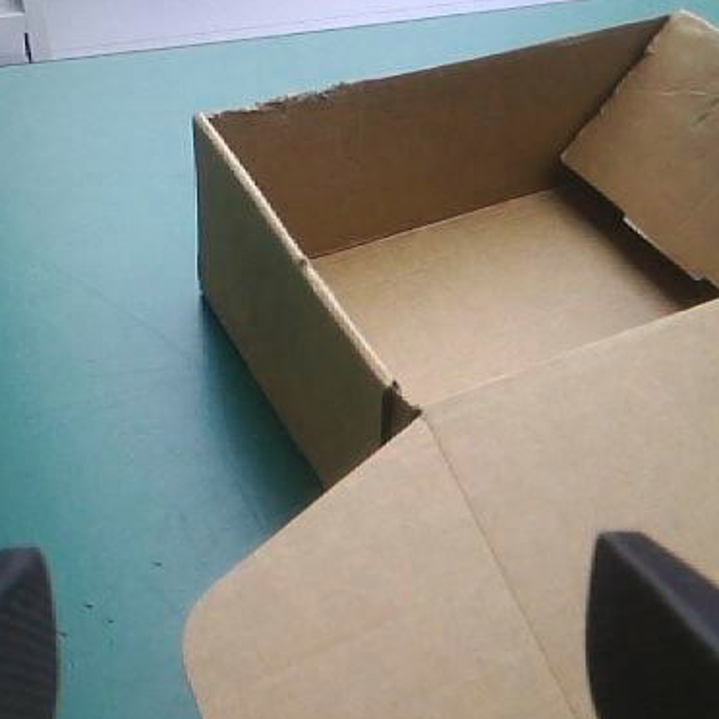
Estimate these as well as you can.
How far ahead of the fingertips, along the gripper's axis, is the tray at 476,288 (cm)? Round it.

Depth-wise, along the approach, the tray at 476,288 lies in front of the fingers by 38 cm.

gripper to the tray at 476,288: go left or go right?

Relative to my fingers, the tray at 476,288 is on my right.

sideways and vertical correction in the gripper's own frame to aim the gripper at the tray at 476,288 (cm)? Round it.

To center the tray at 476,288 on the tool axis, the gripper moves 9 cm right and 7 cm down.

